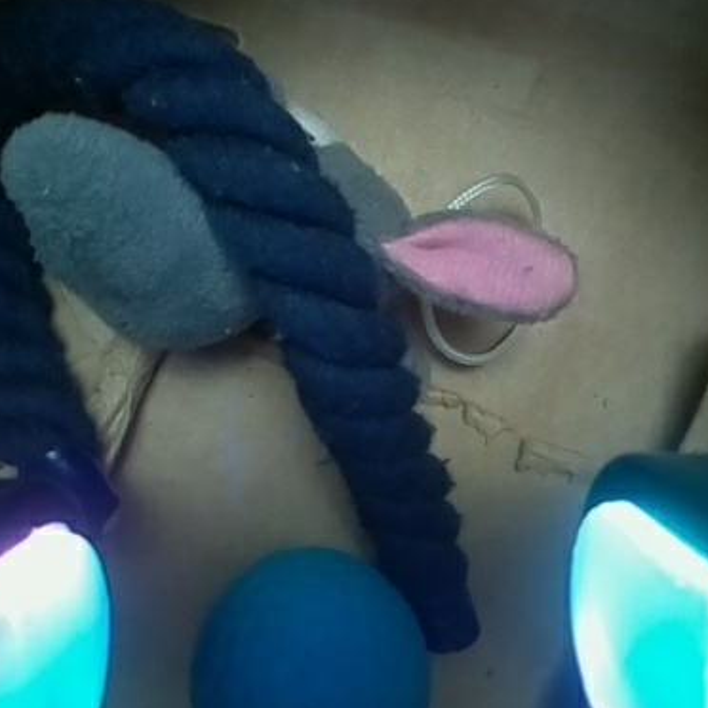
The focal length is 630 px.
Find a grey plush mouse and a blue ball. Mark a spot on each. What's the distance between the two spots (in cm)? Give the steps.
Grey plush mouse: pixel (118, 235), depth: about 7.8 cm
Blue ball: pixel (311, 649), depth: about 9.5 cm
Difference across the image: about 6.6 cm
Depth difference = 9.5 - 7.8 = 1.7 cm
Total distance = sqrt(difference across the image^2 + depth difference^2) = sqrt(6.6^2 + 1.7^2) = 6.8 cm
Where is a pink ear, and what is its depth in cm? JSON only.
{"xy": [490, 269], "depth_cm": 9.0}
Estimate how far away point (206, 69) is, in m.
0.080
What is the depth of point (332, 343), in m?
0.082
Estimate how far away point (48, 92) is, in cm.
9.7
